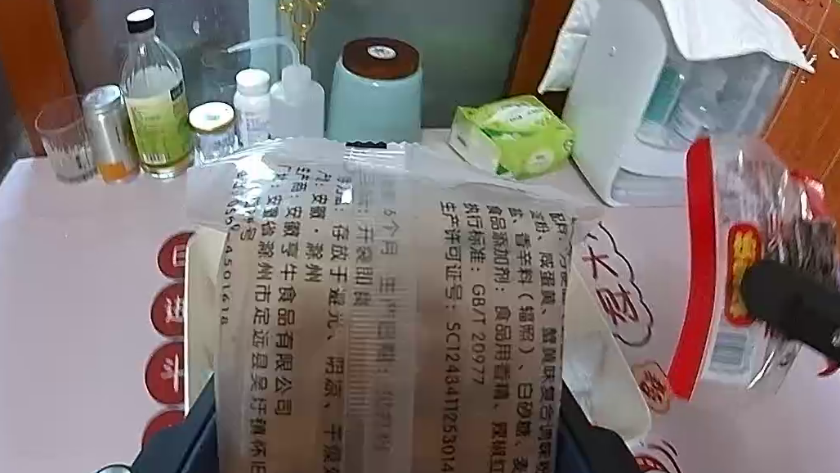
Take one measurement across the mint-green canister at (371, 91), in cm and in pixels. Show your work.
Actual size ≈ 10.0 cm
Opposite edges: (330, 89), (421, 94)
Size in the image = √((421 − 330)² + (94 − 89)²) = 91 px
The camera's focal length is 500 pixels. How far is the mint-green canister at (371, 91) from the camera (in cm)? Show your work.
Depth = focal length × actual size ÷ size in the image = 500 × 10.0 ÷ 91 = 54.9 cm
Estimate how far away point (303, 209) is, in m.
0.10
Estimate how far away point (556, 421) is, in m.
0.09
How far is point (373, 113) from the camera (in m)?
0.54
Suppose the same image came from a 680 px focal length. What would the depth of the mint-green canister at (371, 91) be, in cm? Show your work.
Depth = focal length × actual size ÷ size in the image = 680 × 10.0 ÷ 91 = 74.7 cm
